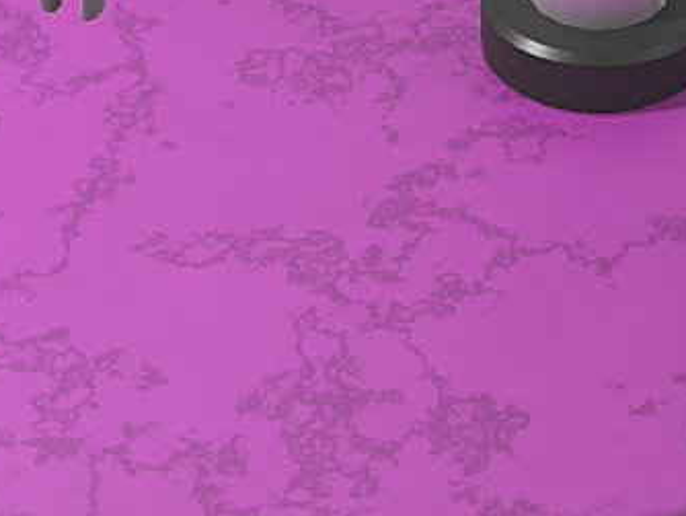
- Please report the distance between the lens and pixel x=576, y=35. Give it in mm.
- 830 mm.
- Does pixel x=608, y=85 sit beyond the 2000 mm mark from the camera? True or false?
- False.
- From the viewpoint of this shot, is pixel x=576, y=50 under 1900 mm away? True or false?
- True.
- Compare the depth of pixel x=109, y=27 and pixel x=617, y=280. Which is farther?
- Pixel x=109, y=27.
